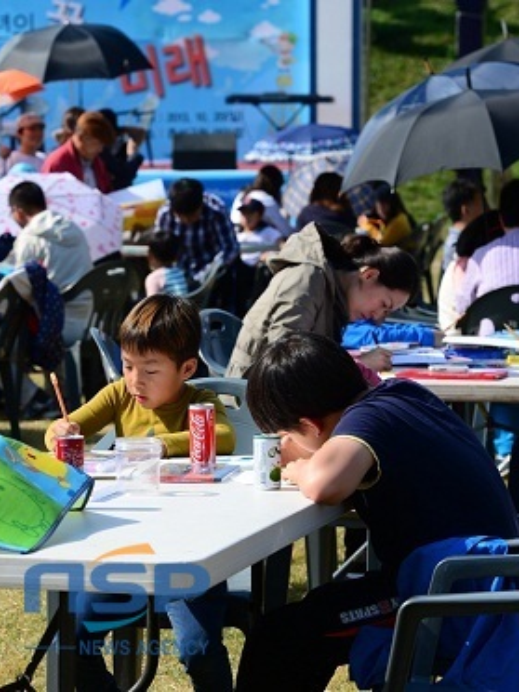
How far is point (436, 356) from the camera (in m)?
10.422
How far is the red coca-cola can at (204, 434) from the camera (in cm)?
695.5
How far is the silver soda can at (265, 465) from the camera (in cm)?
637.4
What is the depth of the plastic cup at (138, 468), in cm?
663.7
